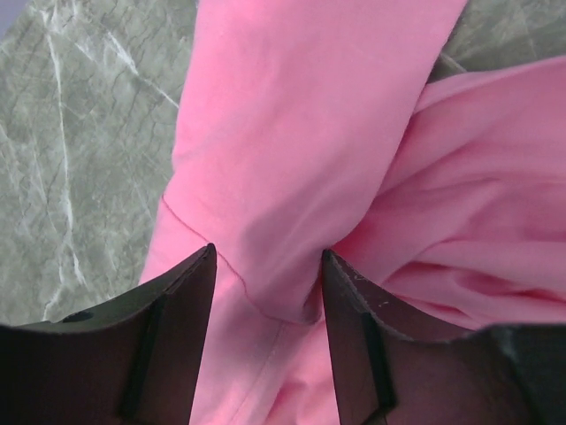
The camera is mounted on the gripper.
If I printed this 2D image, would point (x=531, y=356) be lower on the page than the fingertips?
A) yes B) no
A)
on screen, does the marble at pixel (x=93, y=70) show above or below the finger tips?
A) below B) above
B)
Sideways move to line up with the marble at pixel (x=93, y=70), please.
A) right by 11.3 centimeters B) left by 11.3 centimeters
B)
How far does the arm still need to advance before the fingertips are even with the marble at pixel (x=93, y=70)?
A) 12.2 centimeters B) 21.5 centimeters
A)
